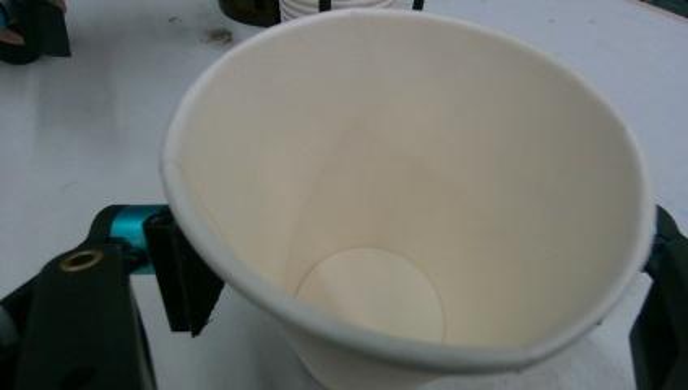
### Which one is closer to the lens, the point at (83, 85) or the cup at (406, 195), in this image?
cup at (406, 195)

